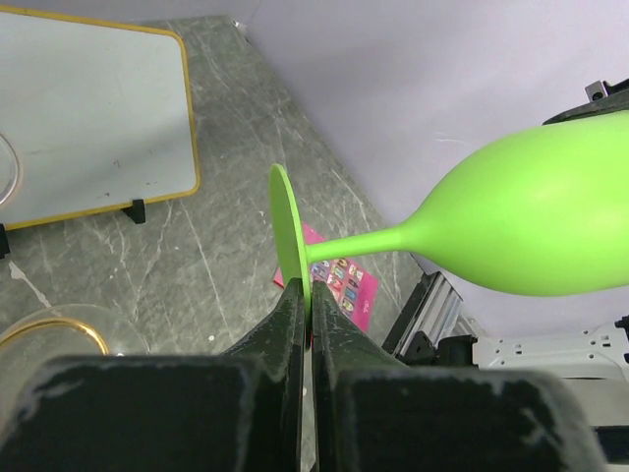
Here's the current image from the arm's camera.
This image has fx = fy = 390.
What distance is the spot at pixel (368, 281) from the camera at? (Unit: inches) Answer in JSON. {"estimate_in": 28.6}
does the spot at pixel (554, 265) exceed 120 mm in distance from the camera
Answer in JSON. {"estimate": true}
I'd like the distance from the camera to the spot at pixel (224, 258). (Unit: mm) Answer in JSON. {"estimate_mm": 566}
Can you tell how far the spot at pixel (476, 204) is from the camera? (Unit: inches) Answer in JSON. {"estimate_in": 6.1}
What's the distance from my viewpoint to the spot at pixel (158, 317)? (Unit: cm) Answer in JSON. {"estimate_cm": 47.4}
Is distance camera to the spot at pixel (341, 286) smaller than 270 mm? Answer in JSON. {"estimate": false}
